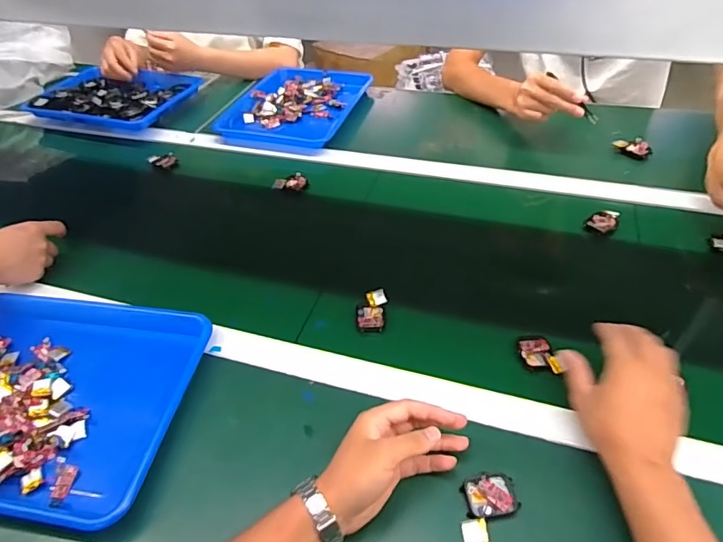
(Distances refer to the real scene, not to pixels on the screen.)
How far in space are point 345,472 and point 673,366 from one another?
314 mm

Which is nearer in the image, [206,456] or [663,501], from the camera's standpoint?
[663,501]

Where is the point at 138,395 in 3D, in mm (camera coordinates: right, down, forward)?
(-242, 135, 532)

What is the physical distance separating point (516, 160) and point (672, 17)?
0.66 m

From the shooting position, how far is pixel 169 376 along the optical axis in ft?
1.76

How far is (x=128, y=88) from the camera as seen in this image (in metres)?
1.07

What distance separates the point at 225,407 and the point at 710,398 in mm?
521

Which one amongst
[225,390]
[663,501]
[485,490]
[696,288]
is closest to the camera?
[663,501]

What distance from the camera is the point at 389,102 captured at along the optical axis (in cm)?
104.3

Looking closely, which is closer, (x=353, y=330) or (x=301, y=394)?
(x=301, y=394)

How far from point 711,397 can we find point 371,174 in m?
0.55

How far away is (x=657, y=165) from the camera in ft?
2.94

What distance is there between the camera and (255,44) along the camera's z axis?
3.980ft

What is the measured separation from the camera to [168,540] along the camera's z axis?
0.45 m

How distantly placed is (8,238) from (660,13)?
0.73m

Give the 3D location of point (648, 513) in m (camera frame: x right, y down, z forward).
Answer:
(0.221, 0.188, 0.393)

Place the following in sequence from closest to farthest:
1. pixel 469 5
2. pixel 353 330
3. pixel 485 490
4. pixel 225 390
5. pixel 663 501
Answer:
pixel 469 5 < pixel 663 501 < pixel 485 490 < pixel 225 390 < pixel 353 330

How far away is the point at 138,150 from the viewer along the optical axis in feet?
3.20

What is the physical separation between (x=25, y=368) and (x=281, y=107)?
0.65 m

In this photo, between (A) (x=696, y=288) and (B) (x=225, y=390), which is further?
(A) (x=696, y=288)

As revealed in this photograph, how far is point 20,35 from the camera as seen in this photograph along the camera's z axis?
1.12 metres

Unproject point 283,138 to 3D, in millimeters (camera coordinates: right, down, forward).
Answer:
(-150, -254, 935)

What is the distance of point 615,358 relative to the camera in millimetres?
465
